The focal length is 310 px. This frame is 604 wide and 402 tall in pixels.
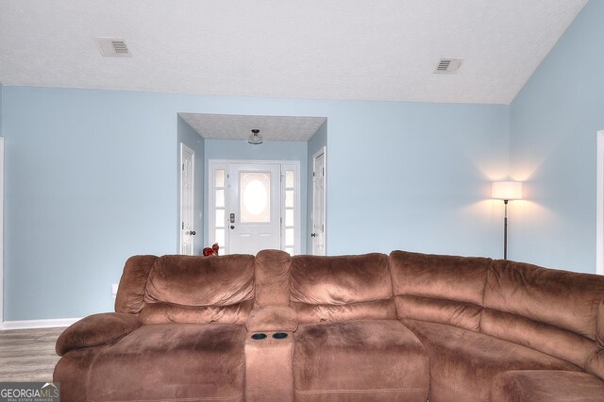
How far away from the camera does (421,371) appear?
1.95 meters

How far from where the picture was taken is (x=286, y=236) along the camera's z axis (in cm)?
577

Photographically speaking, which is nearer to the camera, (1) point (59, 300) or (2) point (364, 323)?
(2) point (364, 323)

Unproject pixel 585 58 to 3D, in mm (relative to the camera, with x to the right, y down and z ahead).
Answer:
(2835, -1420, 3100)

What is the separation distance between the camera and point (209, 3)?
2803mm

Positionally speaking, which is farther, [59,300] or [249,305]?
[59,300]

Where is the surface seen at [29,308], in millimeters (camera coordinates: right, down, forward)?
(-3156, 1241, 3594)

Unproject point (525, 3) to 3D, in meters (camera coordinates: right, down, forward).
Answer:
(2.12, -1.88, 2.94)

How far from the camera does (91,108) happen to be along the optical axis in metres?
3.70

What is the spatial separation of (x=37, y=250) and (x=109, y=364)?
2703mm

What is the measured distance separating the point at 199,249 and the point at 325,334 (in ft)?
11.7

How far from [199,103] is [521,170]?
4184 mm

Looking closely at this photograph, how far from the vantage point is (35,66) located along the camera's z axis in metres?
3.35

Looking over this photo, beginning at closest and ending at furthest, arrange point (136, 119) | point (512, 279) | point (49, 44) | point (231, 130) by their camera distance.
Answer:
point (512, 279), point (49, 44), point (136, 119), point (231, 130)

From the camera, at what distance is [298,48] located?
3266 mm

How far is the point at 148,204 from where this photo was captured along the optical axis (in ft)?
12.4

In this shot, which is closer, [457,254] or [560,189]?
[560,189]

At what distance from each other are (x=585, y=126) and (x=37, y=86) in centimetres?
597

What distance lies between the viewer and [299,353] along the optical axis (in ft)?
6.38

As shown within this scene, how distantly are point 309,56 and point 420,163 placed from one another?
200 centimetres

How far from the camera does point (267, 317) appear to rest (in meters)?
2.14

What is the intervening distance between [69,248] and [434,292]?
400cm

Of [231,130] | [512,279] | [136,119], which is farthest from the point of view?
[231,130]
